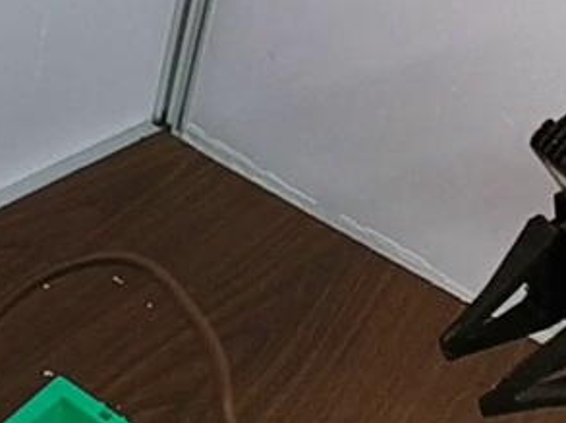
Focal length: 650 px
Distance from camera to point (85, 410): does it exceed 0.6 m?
No.
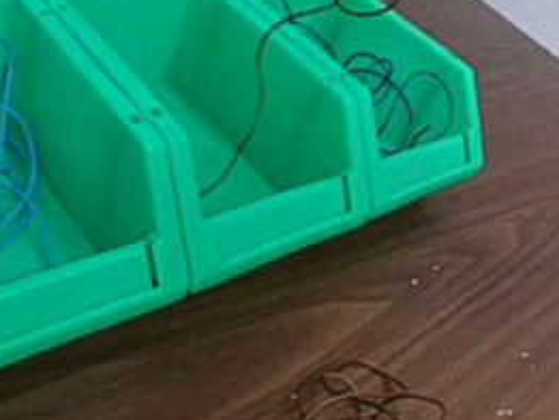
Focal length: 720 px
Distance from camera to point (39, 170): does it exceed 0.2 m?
Yes.
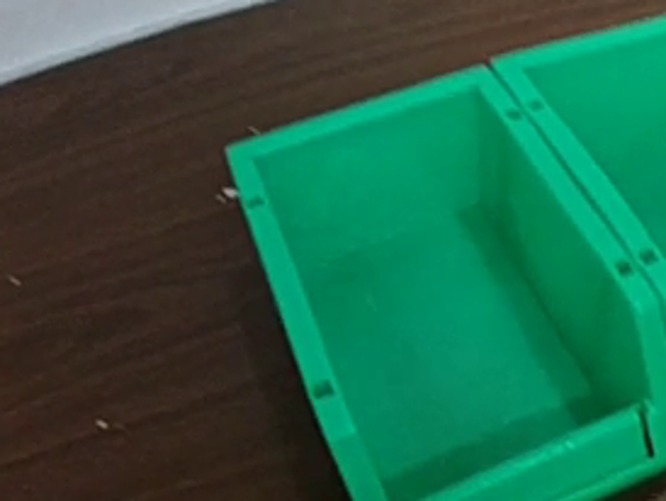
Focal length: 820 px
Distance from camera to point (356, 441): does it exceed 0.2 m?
Yes.
